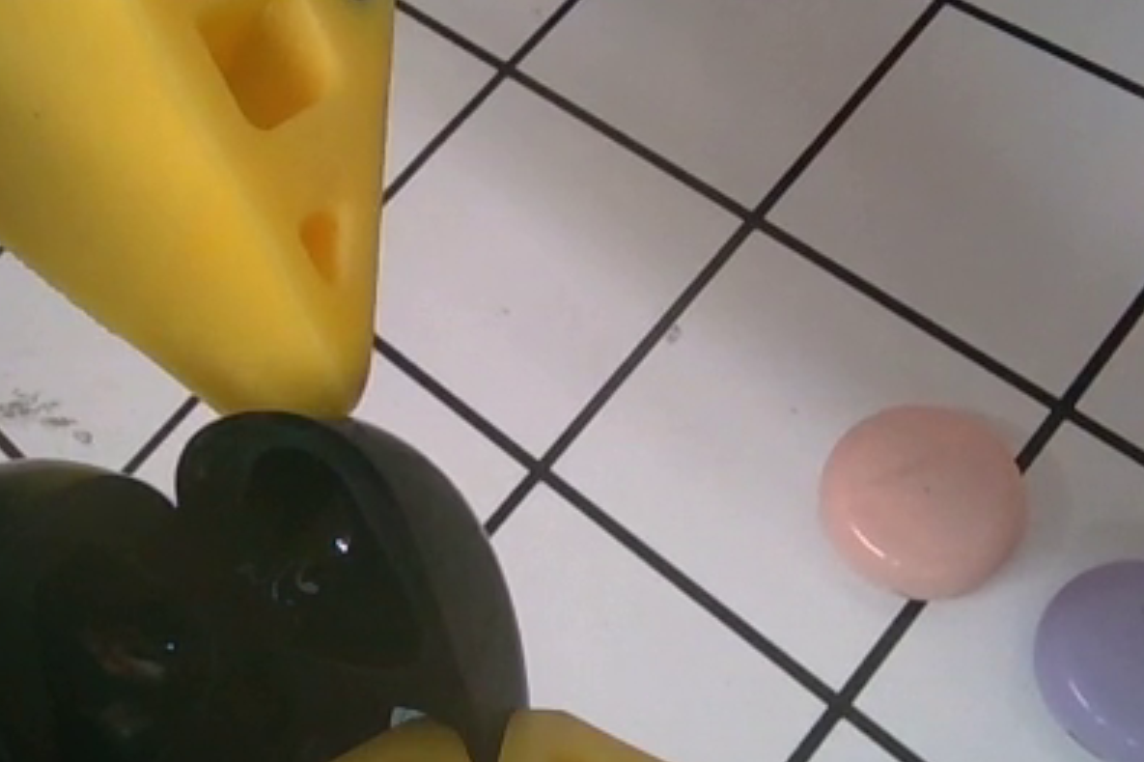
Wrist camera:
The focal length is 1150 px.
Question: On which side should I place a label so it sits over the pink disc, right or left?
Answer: right

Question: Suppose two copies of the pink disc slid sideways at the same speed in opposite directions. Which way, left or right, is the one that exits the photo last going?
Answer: left

